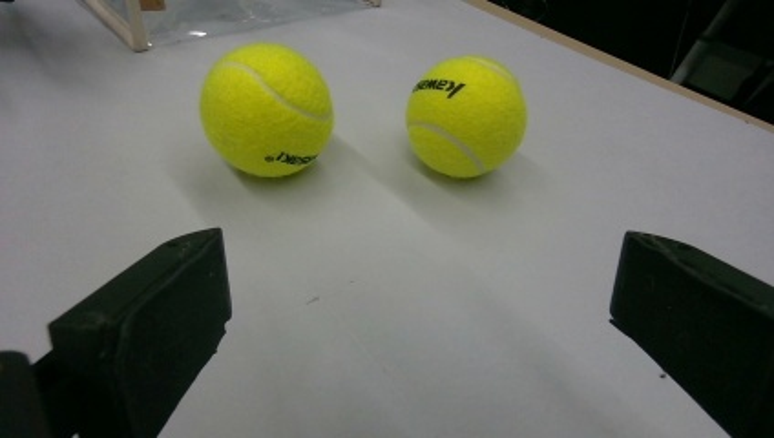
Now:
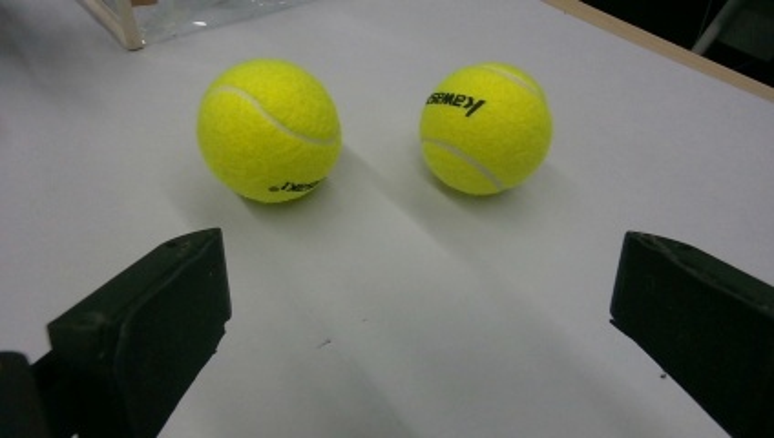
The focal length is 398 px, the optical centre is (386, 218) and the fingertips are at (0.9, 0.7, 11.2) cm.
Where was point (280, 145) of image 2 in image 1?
[277, 115]
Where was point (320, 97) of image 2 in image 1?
[315, 77]
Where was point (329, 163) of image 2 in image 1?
[322, 139]
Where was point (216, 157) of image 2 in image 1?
[217, 127]
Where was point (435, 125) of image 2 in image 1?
[420, 108]
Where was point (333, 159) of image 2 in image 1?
[325, 136]
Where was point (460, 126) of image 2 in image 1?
[443, 107]
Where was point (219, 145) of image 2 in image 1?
[221, 114]
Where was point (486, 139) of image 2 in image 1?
[466, 118]
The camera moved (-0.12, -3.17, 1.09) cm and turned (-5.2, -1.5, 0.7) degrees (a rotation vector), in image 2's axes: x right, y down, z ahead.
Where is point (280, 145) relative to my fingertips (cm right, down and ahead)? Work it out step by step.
Same point in image 1: (277, 115)
Lens distortion: small
Corrected for the turn = (277, 115) rotated by (5.2, 1.5, -0.7) degrees = (284, 78)
Disparity in y = 78 - 145 = -67 px
Pixels from centre = 78 - 218 = -140 px
Depth = (focal length * move down - pixels from centre * move ahead) / disparity = (398 * (-3.17) - (-140) * 1.09) / (-67) = (-1261.66 - (-152.6)) / (-67) = -1109.06 / (-67) = 16.6 cm
Right of the camera = (x - centre x) * depth / focal length = (280 - 386) * 16.6 / 398 = -4.4 cm
Down from the camera = (y - centre y) * depth / focal length = (145 - 218) * 16.6 / 398 = -3.0 cm
From the fingertips = (right, down, depth) - fingertips = (-4.4, -3.0, 16.6) - (0.9, 0.7, 11.2) = (-5.3, -3.7, 5.4) cm
Is that point where the fingertips would close? no
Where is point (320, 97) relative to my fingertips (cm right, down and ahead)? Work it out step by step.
Same point in image 1: (315, 77)
Lens distortion: small
Corrected for the turn = (315, 77) rotated by (5.2, 1.5, -0.7) degrees = (321, 36)
Disparity in y = 36 - 97 = -61 px
Pixels from centre = 36 - 218 = -182 px
Depth = (focal length * move down - pixels from centre * move ahead) / disparity = (398 * (-3.17) - (-182) * 1.09) / (-61) = (-1261.66 - (-198.38)) / (-61) = -1063.28 / (-61) = 17.4 cm
Right of the camera = (x - centre x) * depth / focal length = (320 - 386) * 17.4 / 398 = -2.9 cm
Down from the camera = (y - centre y) * depth / focal length = (97 - 218) * 17.4 / 398 = -5.3 cm
From the fingertips = (right, down, depth) - fingertips = (-2.9, -5.3, 17.4) - (0.9, 0.7, 11.2) = (-3.8, -6.0, 6.2) cm
Is that point where the fingertips would close? no
